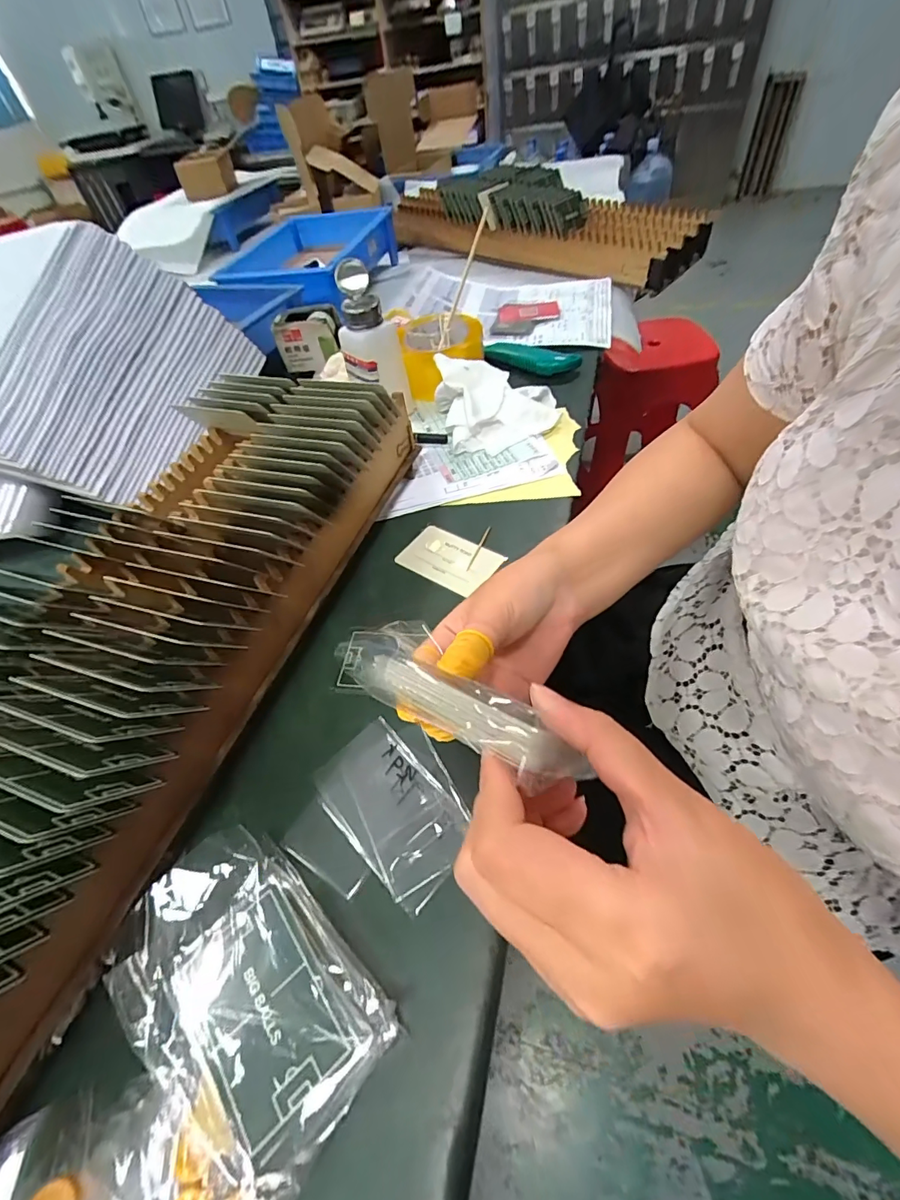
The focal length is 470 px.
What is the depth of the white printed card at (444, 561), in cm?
41.3
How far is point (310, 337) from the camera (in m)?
0.591
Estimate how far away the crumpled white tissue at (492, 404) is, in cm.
51.5
